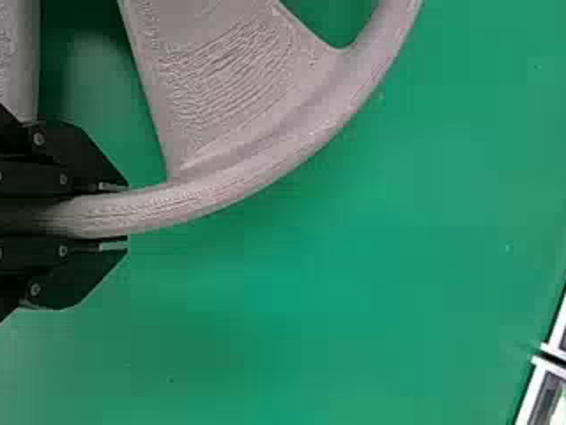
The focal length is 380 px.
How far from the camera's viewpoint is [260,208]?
0.783 feet

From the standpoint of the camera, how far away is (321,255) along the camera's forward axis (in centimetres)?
26.0

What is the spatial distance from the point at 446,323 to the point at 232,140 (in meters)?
0.263

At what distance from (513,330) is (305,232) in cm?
25.2

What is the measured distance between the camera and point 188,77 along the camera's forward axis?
0.474 feet

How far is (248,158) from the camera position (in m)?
0.135

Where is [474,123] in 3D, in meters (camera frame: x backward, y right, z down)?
(-0.300, 0.151, -0.070)

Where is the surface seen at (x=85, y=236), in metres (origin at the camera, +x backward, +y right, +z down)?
(-0.124, -0.064, 0.008)

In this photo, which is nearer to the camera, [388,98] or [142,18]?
[142,18]

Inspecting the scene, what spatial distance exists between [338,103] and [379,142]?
130mm

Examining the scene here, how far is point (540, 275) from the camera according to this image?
1.202 ft

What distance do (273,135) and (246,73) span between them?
29 millimetres

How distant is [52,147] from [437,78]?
0.845 feet

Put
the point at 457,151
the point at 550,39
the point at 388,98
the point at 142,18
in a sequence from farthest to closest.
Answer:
the point at 550,39
the point at 457,151
the point at 388,98
the point at 142,18

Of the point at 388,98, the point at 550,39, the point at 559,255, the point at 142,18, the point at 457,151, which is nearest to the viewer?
the point at 142,18

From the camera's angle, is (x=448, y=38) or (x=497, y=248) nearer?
(x=448, y=38)

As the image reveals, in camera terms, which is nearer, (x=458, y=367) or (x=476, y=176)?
(x=476, y=176)

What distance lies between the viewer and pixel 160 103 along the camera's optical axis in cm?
14.4

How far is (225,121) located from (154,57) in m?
0.034

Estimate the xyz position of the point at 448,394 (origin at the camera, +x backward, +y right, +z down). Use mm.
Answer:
(-335, 147, 161)

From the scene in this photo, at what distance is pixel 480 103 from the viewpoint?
0.299m

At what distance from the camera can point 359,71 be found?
14.7 cm

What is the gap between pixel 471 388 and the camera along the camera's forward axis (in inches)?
13.68
